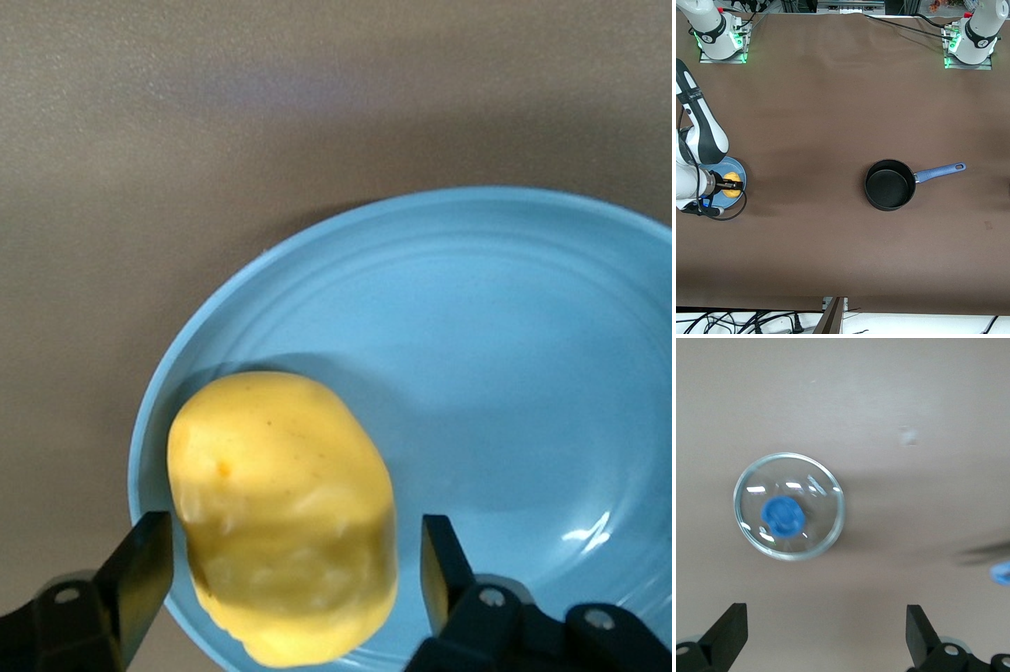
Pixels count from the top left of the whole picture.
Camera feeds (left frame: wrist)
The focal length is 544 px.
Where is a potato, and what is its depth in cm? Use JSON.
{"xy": [284, 519], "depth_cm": 13.0}
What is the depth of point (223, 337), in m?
0.152
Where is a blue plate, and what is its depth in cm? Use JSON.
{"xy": [516, 378], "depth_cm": 16.4}
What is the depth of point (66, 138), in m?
0.148
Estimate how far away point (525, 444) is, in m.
0.172
